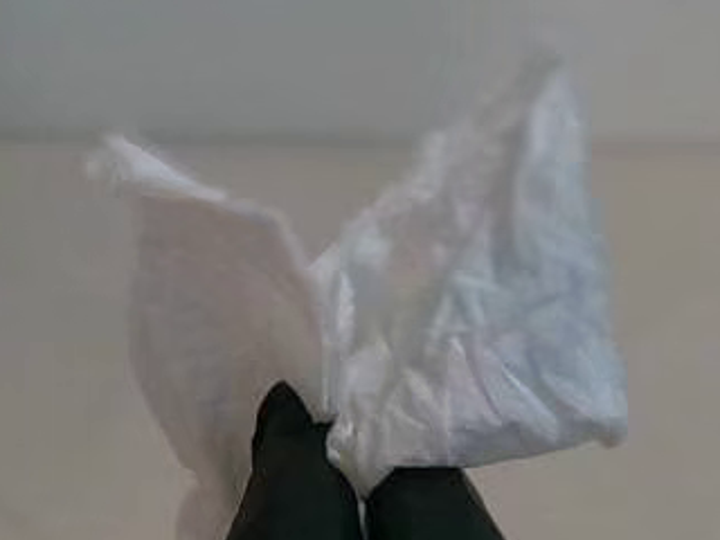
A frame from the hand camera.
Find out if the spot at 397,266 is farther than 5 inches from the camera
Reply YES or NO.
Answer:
NO
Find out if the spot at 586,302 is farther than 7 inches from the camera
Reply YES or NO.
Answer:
NO
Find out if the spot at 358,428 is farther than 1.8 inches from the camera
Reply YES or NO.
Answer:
YES
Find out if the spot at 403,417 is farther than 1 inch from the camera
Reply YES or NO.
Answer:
YES
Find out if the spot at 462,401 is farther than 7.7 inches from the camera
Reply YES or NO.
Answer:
NO
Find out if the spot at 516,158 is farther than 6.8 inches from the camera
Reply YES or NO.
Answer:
NO
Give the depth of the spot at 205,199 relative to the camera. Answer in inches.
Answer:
4.2
